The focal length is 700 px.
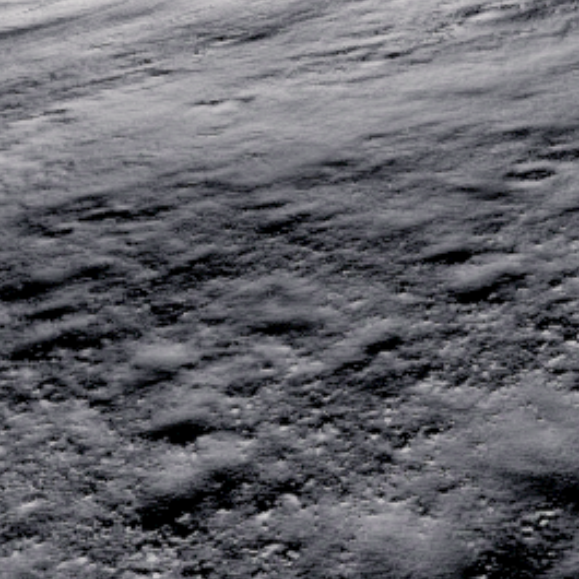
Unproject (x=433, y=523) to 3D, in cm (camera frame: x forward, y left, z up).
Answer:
(575, -109, -168)

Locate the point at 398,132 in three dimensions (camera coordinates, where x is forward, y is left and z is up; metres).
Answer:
(14.23, -2.28, 3.35)

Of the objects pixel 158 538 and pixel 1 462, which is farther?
pixel 1 462

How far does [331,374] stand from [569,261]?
3.23 metres

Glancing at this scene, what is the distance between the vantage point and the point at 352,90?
1825 centimetres

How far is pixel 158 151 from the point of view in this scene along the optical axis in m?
17.5

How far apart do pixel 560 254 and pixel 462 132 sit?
5338 millimetres

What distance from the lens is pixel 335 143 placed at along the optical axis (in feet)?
48.3

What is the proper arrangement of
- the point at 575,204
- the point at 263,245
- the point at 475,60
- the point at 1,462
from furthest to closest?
the point at 475,60
the point at 263,245
the point at 575,204
the point at 1,462

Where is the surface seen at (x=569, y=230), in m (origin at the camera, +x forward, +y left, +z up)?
(9.07, -3.62, 0.83)

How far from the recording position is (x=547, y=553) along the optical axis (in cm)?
530

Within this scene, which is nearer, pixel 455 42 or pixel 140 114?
pixel 455 42

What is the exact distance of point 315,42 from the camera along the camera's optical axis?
25.0 meters

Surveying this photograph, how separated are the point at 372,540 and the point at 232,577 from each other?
1.07m

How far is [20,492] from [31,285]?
5.26 m

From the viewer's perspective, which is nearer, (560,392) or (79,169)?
(560,392)

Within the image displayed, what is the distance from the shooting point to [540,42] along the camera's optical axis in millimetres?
17156

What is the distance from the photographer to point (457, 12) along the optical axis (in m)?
22.9

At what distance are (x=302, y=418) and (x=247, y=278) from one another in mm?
3338

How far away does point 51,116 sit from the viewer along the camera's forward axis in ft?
81.3

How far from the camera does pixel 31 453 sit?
25.2 feet

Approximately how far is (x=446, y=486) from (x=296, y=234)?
5690mm

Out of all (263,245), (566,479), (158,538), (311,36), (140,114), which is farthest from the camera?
(311,36)
